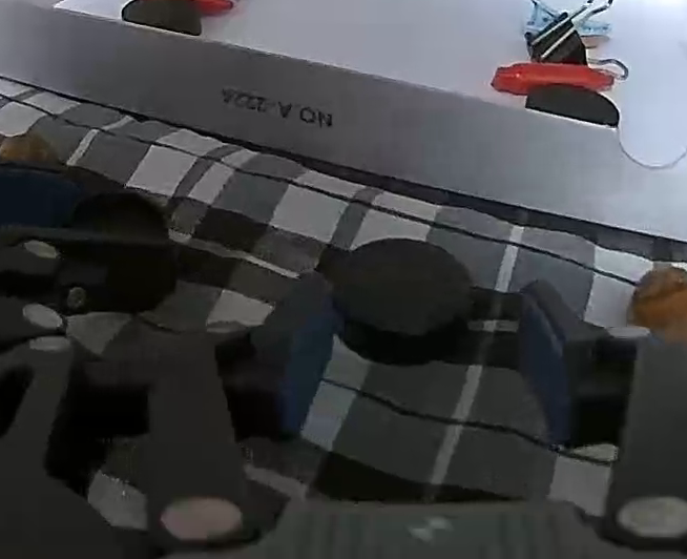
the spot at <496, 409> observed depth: 172 mm
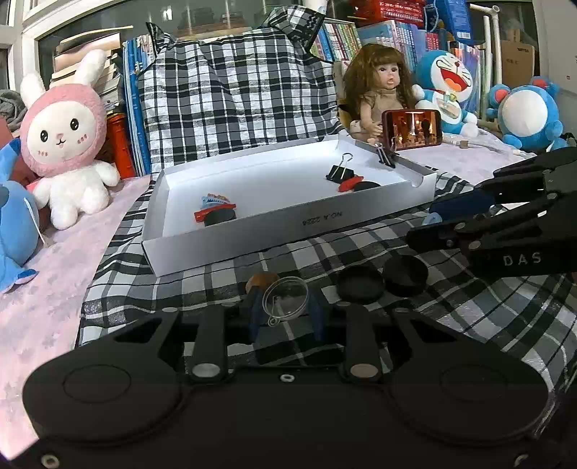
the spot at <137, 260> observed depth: 221 mm
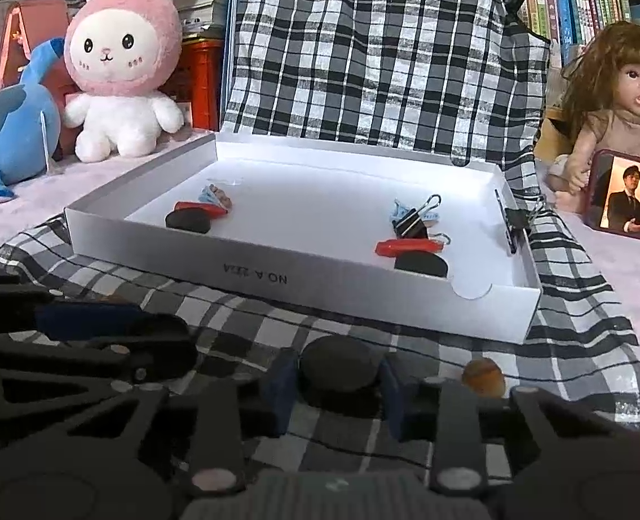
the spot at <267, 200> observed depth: 352 mm
